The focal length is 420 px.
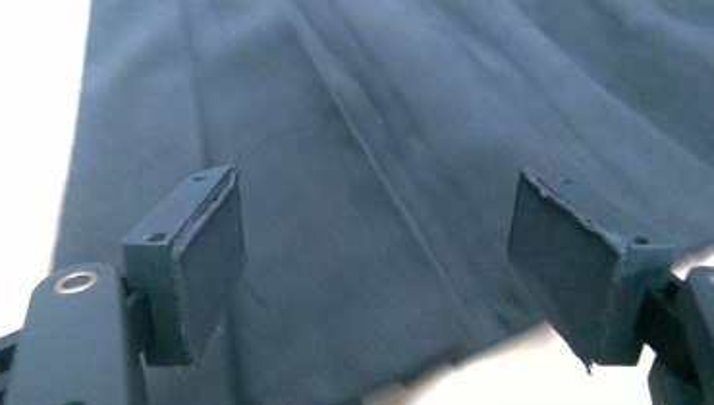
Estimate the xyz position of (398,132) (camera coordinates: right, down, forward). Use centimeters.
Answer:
(2.1, -3.5, 21.0)

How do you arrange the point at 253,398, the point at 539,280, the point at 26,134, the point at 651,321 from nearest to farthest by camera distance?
the point at 651,321 → the point at 539,280 → the point at 253,398 → the point at 26,134

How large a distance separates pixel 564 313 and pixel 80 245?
0.610 feet

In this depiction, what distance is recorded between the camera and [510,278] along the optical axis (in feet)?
0.58

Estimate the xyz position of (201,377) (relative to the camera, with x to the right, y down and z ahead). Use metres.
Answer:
(-0.058, 0.065, 0.155)

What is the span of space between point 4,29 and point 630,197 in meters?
0.35

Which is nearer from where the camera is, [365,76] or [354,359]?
[354,359]

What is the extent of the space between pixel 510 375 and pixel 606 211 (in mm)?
99

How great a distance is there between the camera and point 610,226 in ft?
0.26

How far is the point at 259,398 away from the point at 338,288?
0.165ft

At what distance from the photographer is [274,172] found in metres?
0.20

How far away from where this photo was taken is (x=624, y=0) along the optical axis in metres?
0.26

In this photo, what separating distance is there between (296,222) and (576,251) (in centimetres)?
12.4

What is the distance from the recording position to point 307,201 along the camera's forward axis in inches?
7.52

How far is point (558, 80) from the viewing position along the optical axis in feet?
0.75

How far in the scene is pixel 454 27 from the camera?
24.7 centimetres

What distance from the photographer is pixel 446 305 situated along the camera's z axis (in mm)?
171

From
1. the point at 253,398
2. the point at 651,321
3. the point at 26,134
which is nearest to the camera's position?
the point at 651,321

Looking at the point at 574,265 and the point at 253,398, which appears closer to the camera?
the point at 574,265

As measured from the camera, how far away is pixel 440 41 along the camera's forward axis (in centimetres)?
24.2

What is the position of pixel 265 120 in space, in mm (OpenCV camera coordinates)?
(-47, -42, 211)

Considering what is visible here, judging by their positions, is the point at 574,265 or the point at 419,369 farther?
the point at 419,369

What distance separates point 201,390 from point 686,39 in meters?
0.31
